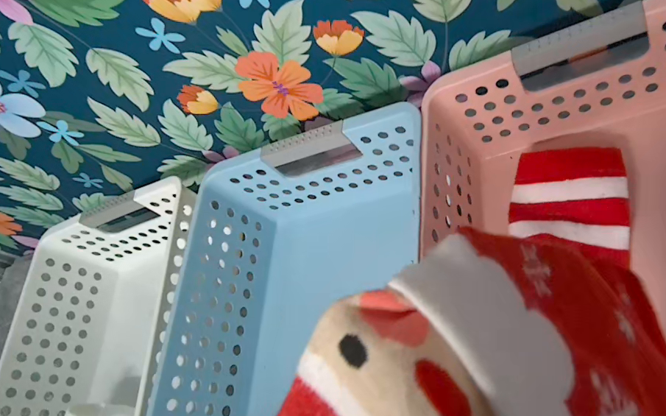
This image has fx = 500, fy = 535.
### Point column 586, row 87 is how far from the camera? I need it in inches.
12.1 in or so.

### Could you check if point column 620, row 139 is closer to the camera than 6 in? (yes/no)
no

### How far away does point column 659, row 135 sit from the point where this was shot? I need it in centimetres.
It's 30.2 cm away.

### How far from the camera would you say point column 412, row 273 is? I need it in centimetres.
10.6 cm from the camera.

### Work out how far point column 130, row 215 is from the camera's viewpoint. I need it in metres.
Around 0.523 m.

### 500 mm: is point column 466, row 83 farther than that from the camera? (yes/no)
no

